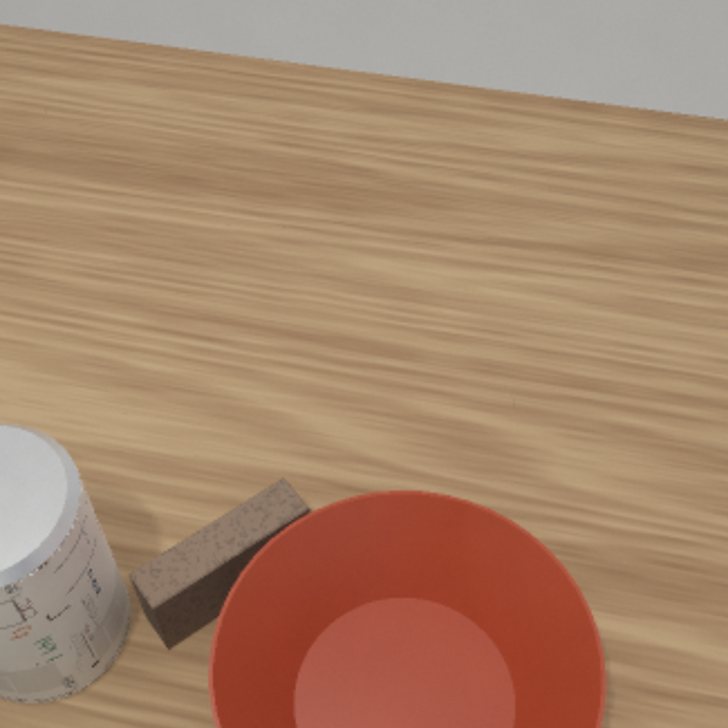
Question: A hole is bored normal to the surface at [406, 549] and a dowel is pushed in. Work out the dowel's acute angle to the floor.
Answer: 35 deg

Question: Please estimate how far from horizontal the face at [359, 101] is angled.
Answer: 0 deg

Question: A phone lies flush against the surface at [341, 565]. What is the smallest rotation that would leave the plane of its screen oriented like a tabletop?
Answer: 55 deg

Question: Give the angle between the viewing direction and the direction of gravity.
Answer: 38 deg

